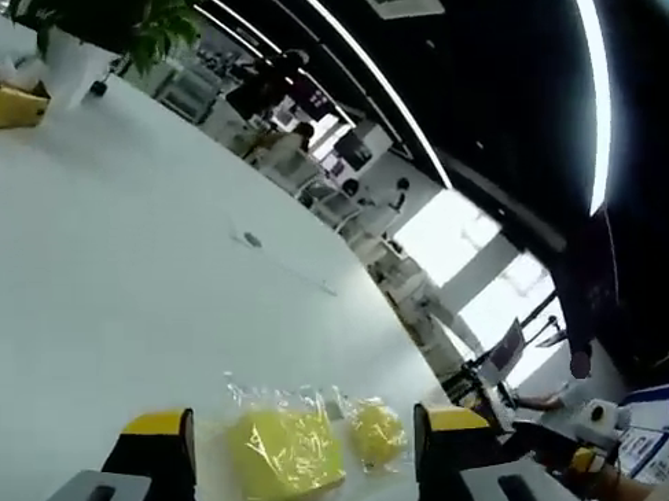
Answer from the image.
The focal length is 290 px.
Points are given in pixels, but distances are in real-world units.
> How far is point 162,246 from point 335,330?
about 0.335 m
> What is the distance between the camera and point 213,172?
about 0.637 m
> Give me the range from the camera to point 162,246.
about 0.295 m
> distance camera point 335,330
about 0.515 m
